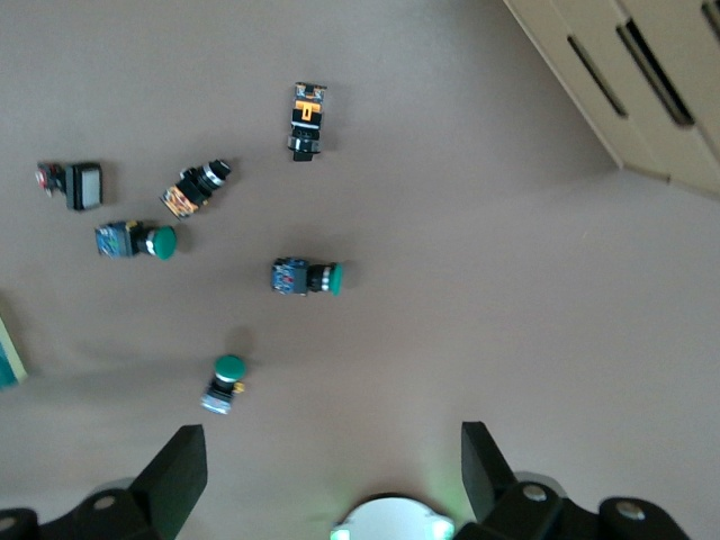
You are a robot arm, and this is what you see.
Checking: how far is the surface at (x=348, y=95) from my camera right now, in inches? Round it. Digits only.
18
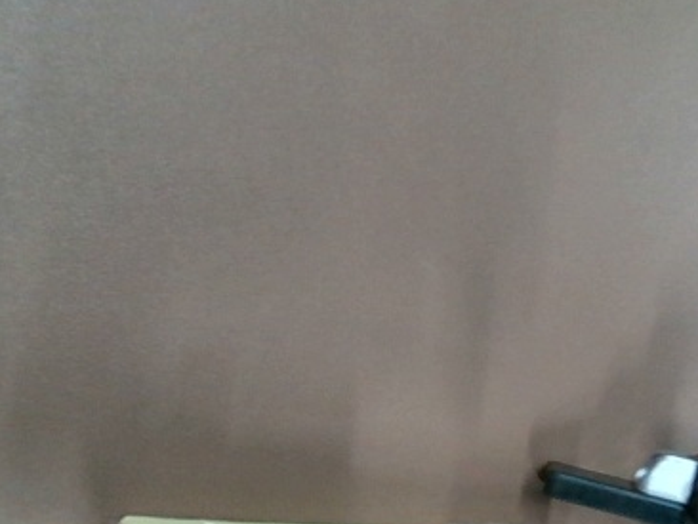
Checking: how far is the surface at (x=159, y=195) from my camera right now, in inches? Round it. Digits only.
7
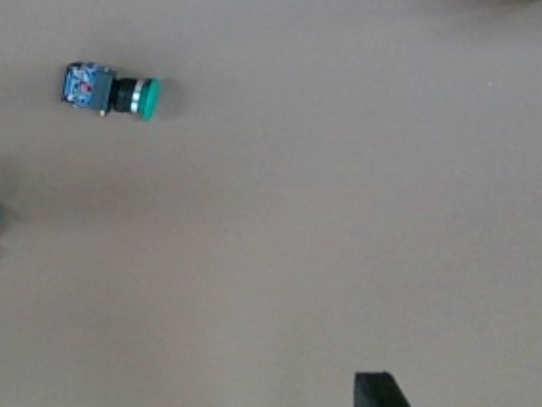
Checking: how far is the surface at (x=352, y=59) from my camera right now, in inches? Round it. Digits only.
25
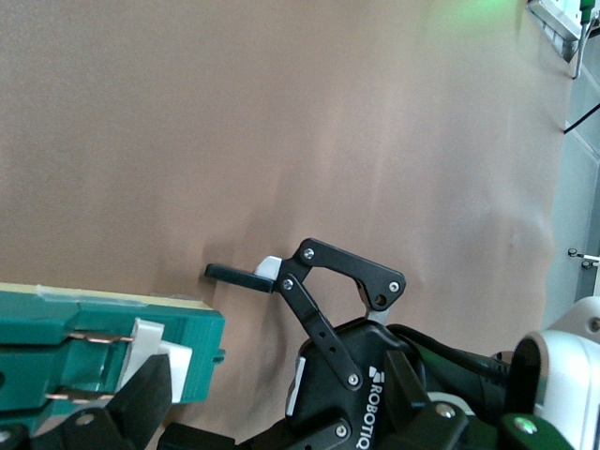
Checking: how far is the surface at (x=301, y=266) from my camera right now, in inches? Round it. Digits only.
8
